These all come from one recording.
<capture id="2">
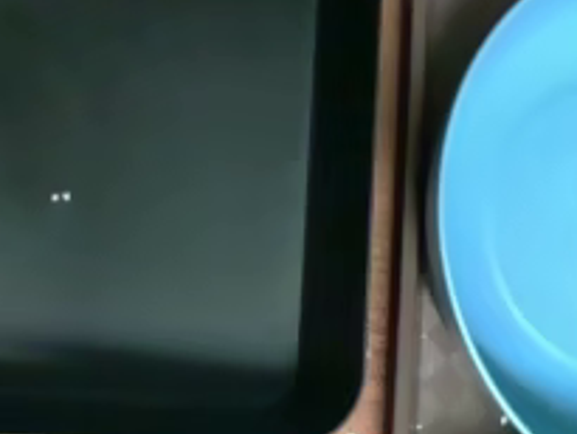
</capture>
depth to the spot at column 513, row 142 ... 0.362 m.
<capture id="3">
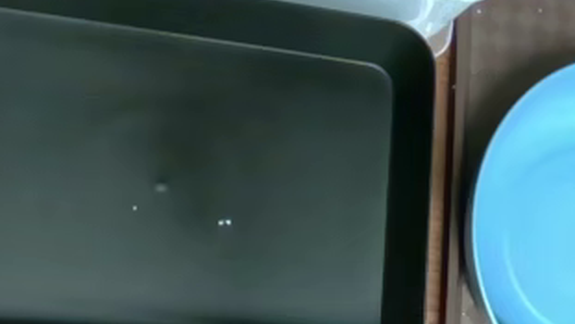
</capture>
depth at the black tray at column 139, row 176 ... 0.318 m.
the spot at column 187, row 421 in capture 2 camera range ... 0.319 m.
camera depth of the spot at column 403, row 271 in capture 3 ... 0.315 m.
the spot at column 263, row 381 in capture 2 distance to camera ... 0.331 m.
